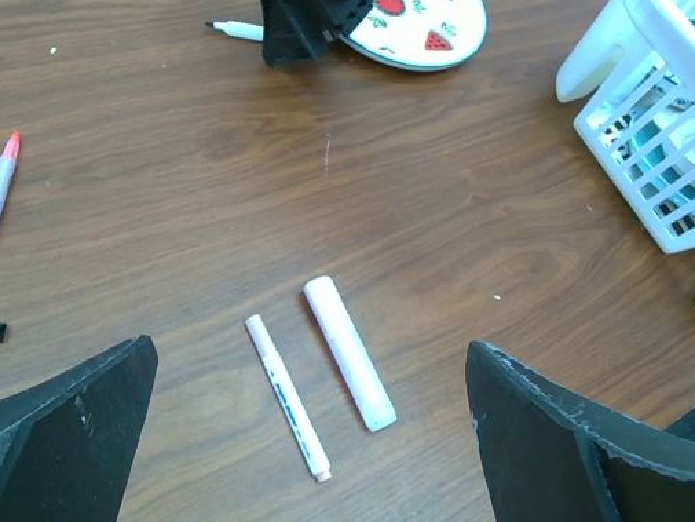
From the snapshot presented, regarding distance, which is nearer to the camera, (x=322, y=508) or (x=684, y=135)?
(x=322, y=508)

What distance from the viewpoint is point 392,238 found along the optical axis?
45.8 centimetres

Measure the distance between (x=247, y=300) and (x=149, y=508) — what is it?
15.0cm

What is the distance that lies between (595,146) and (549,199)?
8.4 cm

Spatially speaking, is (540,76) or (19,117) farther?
(540,76)

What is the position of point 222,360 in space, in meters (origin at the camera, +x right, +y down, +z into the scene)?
(-0.088, 0.069, 0.374)

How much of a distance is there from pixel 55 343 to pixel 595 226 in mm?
484

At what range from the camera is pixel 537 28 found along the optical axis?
2.114 feet

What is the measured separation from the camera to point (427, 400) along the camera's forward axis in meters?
0.407

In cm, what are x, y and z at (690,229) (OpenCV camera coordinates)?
(32.6, -3.0, 51.2)

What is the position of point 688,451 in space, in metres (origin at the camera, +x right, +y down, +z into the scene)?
(0.049, 0.028, 0.078)

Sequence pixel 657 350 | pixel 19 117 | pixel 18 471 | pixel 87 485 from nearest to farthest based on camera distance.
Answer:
pixel 18 471, pixel 87 485, pixel 19 117, pixel 657 350

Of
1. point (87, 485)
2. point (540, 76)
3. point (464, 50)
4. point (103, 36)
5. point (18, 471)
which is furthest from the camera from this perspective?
point (540, 76)

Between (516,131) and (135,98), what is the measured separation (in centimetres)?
37.0

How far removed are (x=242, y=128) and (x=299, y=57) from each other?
7.9cm

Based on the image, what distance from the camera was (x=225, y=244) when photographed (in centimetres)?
41.0

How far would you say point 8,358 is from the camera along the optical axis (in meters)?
0.334

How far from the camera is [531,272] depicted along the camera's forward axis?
487 mm

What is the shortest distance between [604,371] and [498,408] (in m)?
0.401

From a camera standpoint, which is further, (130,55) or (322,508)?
(130,55)

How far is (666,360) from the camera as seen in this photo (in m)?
0.493

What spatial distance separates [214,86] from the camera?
1.539 ft

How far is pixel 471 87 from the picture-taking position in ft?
1.856
